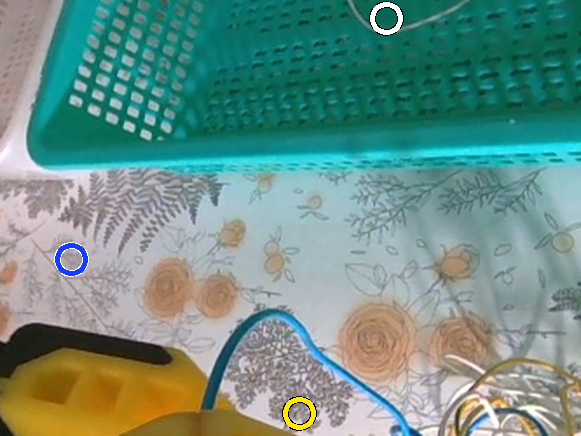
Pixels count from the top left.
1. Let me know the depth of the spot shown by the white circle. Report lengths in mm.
410 mm
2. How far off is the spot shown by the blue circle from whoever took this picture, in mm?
495 mm
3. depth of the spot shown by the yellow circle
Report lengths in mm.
362 mm
